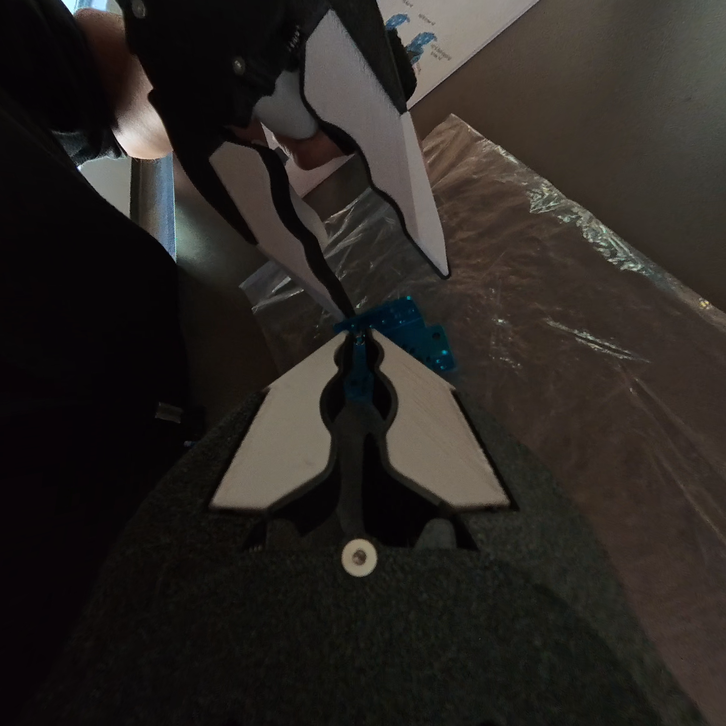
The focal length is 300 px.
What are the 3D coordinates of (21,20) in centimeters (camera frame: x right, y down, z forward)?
(-22.8, -22.9, 20.4)

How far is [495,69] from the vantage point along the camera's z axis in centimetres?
18.5

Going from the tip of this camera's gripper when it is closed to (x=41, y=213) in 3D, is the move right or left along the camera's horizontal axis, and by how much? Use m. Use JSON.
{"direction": "left", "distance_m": 0.179}

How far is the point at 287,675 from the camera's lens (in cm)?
4.0

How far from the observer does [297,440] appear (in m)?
0.078

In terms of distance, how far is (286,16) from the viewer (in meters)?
0.111

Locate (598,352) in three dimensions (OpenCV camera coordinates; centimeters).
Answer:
(9.6, -0.4, 12.4)

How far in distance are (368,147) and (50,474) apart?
0.202 meters

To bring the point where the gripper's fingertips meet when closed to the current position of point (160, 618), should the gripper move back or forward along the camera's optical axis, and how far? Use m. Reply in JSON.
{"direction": "back", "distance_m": 0.108}

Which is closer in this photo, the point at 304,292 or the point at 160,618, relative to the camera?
the point at 160,618

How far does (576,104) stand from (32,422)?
0.309 metres

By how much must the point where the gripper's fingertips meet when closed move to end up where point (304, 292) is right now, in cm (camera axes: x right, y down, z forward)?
(-3.8, -3.1, 4.8)

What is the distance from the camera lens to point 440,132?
189 mm

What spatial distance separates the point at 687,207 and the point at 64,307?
30.3cm

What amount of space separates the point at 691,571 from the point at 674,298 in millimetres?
96

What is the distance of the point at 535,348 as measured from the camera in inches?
5.29

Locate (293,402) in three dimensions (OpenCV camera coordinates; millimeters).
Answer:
(-21, 12, 91)

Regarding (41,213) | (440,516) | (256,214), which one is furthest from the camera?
(41,213)

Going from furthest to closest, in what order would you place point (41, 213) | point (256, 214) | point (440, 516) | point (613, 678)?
1. point (41, 213)
2. point (256, 214)
3. point (440, 516)
4. point (613, 678)

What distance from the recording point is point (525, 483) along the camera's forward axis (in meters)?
0.068

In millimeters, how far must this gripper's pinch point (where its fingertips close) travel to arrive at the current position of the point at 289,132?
109

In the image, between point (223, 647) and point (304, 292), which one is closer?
point (223, 647)

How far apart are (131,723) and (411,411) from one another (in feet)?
0.236

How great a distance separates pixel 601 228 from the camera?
5.38 inches

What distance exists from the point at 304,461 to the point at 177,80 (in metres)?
0.160

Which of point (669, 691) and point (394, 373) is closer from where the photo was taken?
point (669, 691)

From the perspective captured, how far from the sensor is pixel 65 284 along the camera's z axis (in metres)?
0.172
